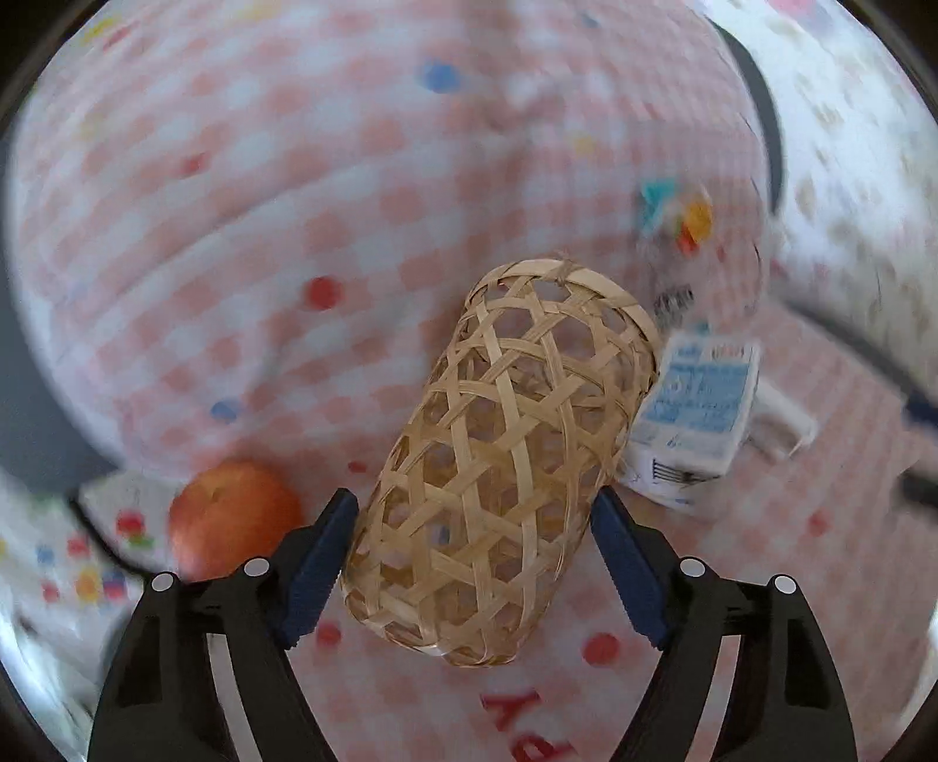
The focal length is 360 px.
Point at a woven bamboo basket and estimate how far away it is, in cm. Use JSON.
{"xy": [504, 439], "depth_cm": 9.6}
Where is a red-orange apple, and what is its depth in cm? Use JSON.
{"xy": [234, 515], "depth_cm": 14.0}
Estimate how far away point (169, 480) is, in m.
0.155
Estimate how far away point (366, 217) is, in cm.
11.9
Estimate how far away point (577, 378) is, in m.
0.102
